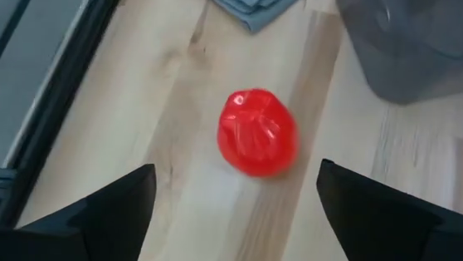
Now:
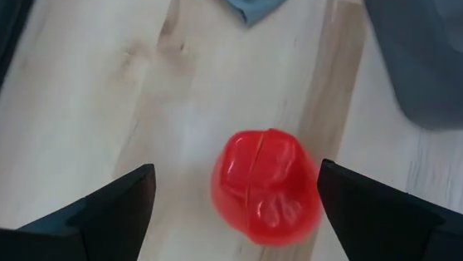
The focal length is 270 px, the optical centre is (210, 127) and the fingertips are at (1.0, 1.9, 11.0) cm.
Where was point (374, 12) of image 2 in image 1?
[348, 19]
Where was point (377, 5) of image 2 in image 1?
[351, 15]
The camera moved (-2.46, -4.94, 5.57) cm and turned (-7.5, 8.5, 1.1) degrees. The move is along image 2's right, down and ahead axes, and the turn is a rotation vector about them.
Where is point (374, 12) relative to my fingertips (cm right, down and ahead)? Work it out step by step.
Match in image 1: (348, 19)
Lens distortion: small
With the camera's turn undone = (348, 19) rotated by (7.5, -8.5, -1.1) degrees = (305, -18)
Parallax in x = 305 - 374 = -69 px
Pixels from centre = 305 - 210 = 95 px
Depth = (focal length · move right - pixels from centre · move ahead) / parallax = (270 · (-2.46) - 95 · 5.57) / (-69) = (-664.2 - 529.15) / (-69) = -1193.35 / (-69) = 17.3 cm
Right of the camera ≈ 10.7 cm
Down from the camera ≈ -7.5 cm
From the fingertips = (right, down, depth) - fingertips = (10.7, -7.5, 17.3) - (1.0, 1.9, 11.0) = (9.7, -9.4, 6.3) cm
Is that point where the fingertips would close? no
